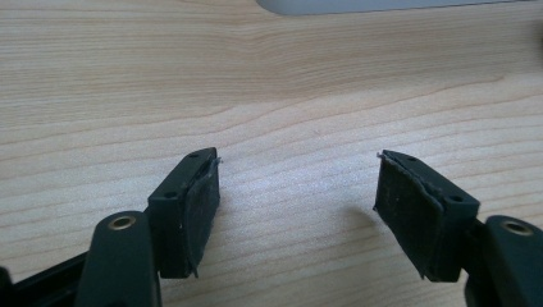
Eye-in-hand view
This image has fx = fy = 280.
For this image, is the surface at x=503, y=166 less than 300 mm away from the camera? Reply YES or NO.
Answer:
YES
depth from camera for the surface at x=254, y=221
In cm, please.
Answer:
10.6 cm
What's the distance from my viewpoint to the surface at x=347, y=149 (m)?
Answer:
0.126 m
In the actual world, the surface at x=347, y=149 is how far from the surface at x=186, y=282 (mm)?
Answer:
84 mm
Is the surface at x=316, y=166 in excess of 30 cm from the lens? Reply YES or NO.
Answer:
NO
